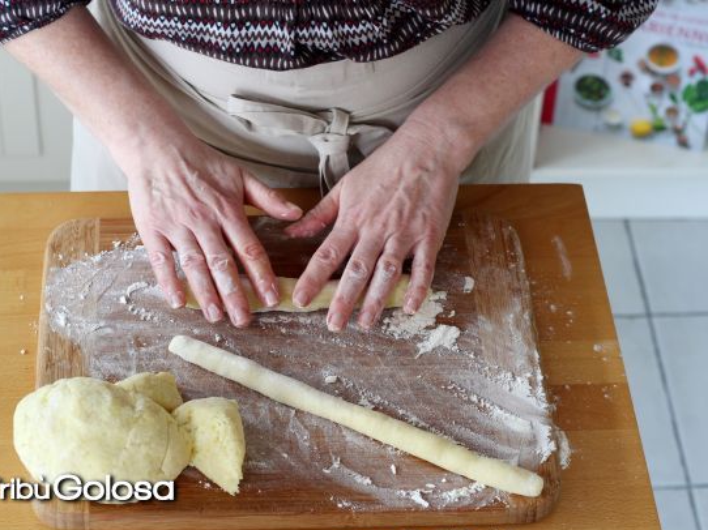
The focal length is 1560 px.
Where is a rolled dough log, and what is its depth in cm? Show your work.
Position in the image: (359, 419)
Edges: (171, 343), (540, 492)
Apparent span = sqrt((540 - 171)**2 + (492 - 343)**2) = 398 px
Physical span ~ 32.7 cm
Distance = focal length * physical span / apparent span = 1560 * 32.7 / 398 = 128.2 cm
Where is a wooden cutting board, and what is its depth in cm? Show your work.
Position in the image: (301, 349)
Edges: (38, 353), (547, 419)
Apparent span = sqrt((547 - 38)**2 + (419 - 353)**2) = 513 px
Physical span ~ 43.9 cm
Distance = focal length * physical span / apparent span = 1560 * 43.9 / 513 = 133.5 cm
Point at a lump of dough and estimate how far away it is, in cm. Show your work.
Position in the image: (98, 434)
Edges: (15, 420), (190, 448)
Apparent span = sqrt((190 - 15)**2 + (448 - 420)**2) = 177 px
Physical span ~ 14.1 cm
Distance = focal length * physical span / apparent span = 1560 * 14.1 / 177 = 124.3 cm
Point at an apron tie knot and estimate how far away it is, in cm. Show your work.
Position in the image: (314, 129)
Edges: (227, 105), (370, 152)
Apparent span = sqrt((370 - 227)**2 + (152 - 105)**2) = 151 px
Physical span ~ 14.0 cm
Distance = focal length * physical span / apparent span = 1560 * 14.0 / 151 = 144.6 cm
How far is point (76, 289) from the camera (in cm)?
139.0
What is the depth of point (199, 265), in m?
1.37
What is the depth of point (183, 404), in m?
1.29
